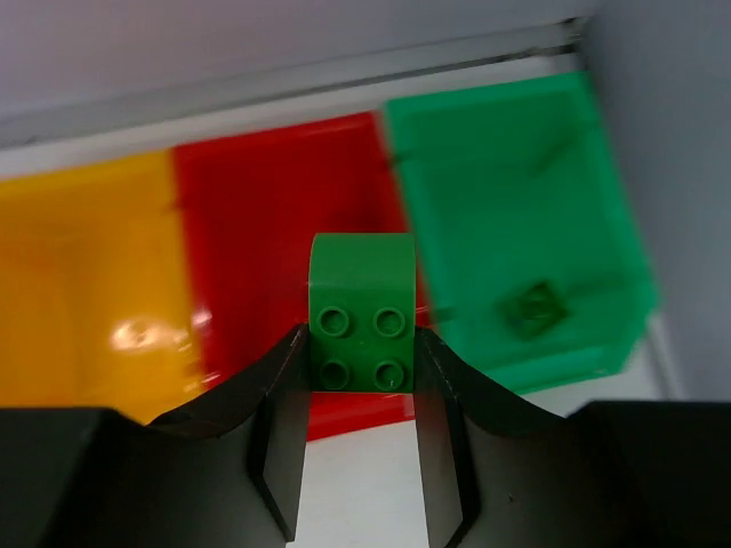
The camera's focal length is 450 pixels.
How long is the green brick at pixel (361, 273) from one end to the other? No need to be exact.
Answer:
2 in
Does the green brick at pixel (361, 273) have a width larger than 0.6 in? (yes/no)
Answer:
Yes
